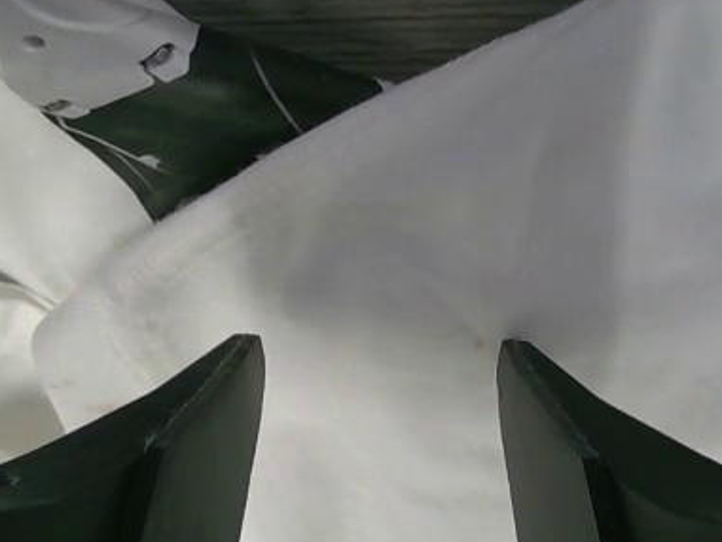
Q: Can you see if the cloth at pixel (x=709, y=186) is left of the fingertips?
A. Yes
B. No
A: B
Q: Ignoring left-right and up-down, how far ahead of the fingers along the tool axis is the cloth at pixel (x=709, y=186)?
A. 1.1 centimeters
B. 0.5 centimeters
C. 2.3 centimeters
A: C
